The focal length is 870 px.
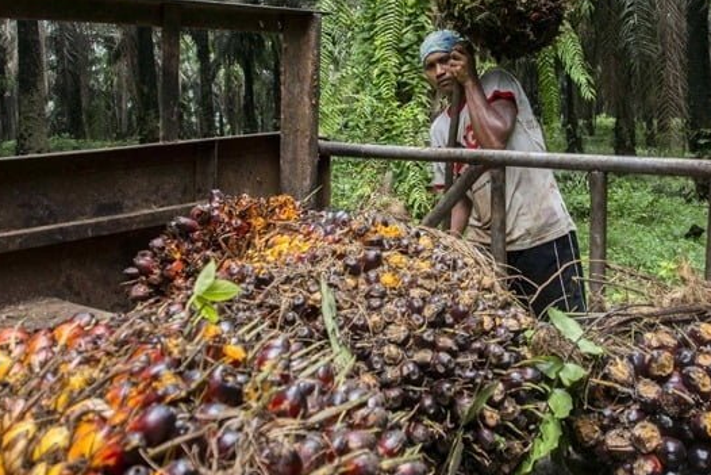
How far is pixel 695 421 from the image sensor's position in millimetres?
2037

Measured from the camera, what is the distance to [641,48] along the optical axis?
1059 centimetres

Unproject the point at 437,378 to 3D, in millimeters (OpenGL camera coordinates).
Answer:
(171, -294, -1824)

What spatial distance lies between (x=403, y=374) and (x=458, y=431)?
0.56 feet

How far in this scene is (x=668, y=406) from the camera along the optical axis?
2.03 m

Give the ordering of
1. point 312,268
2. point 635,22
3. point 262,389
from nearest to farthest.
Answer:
point 262,389
point 312,268
point 635,22

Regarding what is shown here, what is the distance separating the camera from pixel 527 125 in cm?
338

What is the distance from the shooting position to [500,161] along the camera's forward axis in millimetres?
2965

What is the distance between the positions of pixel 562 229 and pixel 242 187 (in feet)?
4.12

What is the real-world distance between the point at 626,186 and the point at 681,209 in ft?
6.86

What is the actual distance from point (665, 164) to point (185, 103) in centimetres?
3782

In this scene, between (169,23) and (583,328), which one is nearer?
(583,328)

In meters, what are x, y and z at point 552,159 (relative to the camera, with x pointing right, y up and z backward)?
(0.64, 0.26, -2.86)

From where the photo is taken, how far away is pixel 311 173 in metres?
3.22

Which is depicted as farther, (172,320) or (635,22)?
(635,22)

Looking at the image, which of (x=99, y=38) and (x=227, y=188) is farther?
(x=99, y=38)

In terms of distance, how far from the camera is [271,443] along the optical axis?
3.62 feet

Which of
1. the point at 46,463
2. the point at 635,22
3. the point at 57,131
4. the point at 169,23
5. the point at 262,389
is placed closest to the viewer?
the point at 46,463

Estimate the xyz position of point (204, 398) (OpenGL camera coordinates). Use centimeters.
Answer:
(-21, -22, -118)

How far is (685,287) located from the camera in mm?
2321

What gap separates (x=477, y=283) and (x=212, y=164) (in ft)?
3.76

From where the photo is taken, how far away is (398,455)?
1366 millimetres

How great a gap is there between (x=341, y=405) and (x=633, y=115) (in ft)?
54.5
